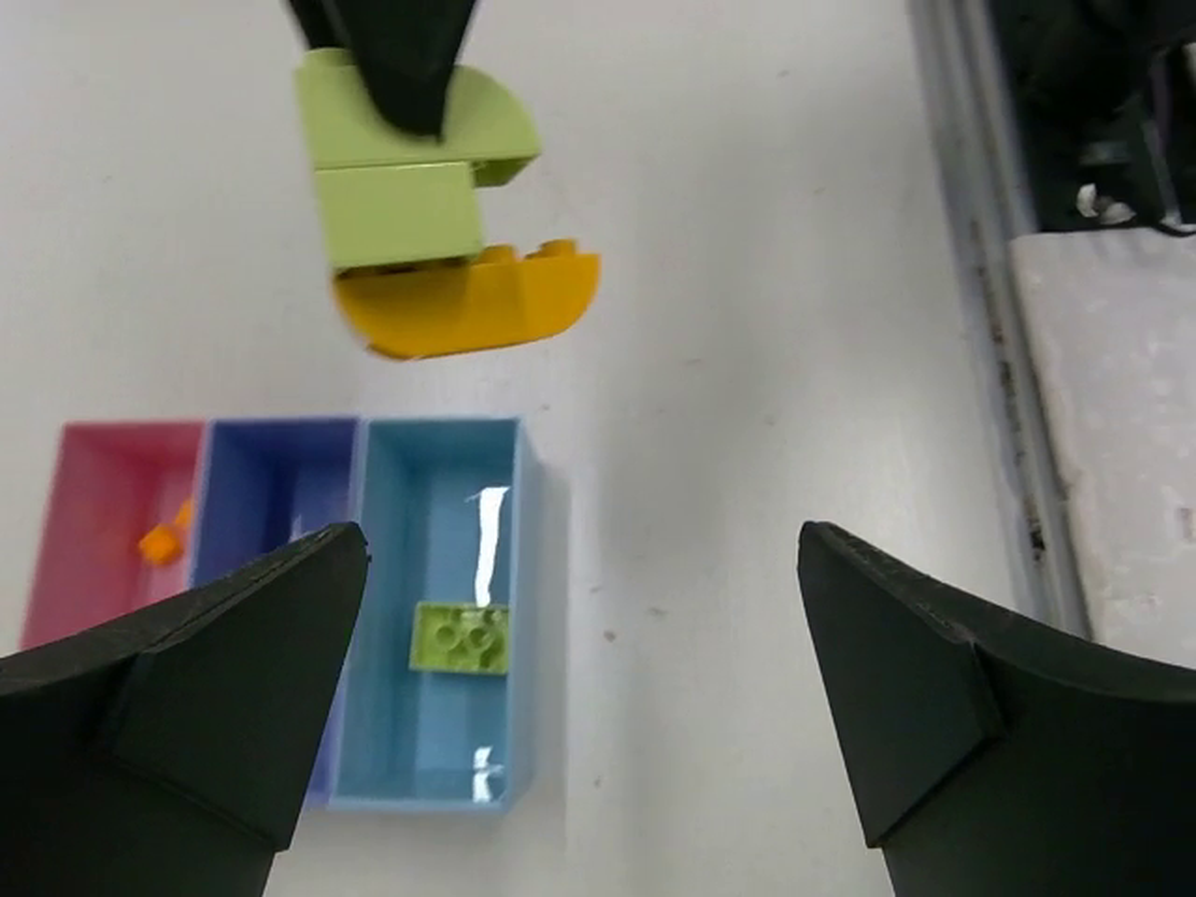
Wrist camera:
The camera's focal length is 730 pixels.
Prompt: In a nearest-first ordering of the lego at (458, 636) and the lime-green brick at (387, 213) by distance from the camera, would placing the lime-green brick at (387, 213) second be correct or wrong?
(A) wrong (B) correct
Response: A

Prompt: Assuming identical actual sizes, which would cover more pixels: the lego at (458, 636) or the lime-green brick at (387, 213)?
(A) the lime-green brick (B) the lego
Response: A

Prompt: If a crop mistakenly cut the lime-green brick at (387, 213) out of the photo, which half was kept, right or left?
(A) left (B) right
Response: B

